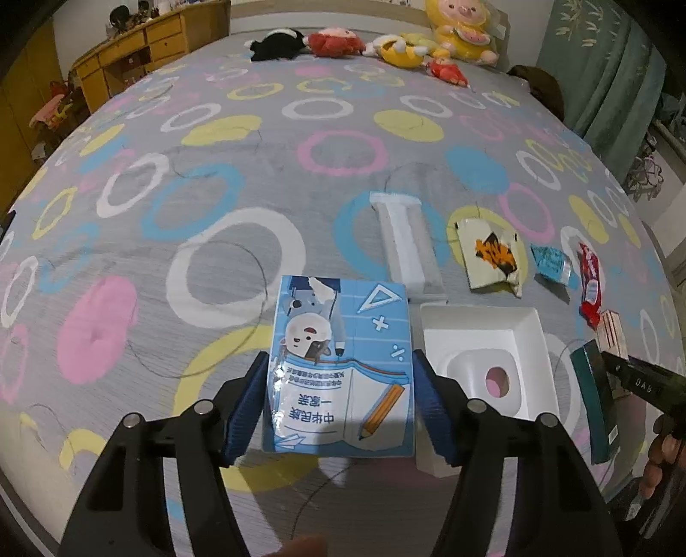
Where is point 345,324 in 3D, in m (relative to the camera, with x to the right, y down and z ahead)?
(0.002, 0.016, 0.113)

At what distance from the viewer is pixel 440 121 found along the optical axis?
1.157 feet

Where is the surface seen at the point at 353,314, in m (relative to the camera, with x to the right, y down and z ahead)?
(0.005, 0.012, 0.116)

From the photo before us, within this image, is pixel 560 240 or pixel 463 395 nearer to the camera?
pixel 463 395

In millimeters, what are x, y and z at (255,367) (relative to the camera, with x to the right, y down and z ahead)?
(-34, 31, 97)

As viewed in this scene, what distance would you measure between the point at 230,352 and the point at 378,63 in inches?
33.00

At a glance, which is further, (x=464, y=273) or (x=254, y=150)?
(x=254, y=150)

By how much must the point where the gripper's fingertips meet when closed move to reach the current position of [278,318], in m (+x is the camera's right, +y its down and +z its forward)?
(-0.027, -0.021, -0.018)

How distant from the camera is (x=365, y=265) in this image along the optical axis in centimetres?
19.3

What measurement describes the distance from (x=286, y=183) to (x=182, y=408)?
207 mm

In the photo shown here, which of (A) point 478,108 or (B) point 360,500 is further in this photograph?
(A) point 478,108

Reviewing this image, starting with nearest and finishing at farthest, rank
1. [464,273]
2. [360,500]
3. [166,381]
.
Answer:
[360,500], [166,381], [464,273]

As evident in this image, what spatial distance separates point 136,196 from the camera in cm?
21.5

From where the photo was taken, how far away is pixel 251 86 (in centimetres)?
38.8

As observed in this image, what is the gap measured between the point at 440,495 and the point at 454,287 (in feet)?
0.497

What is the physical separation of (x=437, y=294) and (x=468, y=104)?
22.10 inches

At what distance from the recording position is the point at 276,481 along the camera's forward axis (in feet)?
0.378

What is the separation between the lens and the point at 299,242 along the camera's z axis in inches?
7.79

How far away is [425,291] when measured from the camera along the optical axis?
177 millimetres

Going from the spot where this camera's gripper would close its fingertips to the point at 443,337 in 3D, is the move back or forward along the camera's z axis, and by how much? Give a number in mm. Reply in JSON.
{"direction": "forward", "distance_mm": 40}

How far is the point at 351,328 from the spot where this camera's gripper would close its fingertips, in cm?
2.5

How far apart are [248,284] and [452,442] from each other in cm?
15.8

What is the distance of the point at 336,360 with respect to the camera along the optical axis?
0.344 ft

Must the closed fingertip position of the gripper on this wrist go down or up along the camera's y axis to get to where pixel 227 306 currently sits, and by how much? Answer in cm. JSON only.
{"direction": "up", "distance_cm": 2.2}

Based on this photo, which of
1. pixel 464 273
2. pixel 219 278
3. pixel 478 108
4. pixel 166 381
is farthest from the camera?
pixel 478 108

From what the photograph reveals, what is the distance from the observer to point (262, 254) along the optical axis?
19.0 cm

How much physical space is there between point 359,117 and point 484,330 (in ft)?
1.065
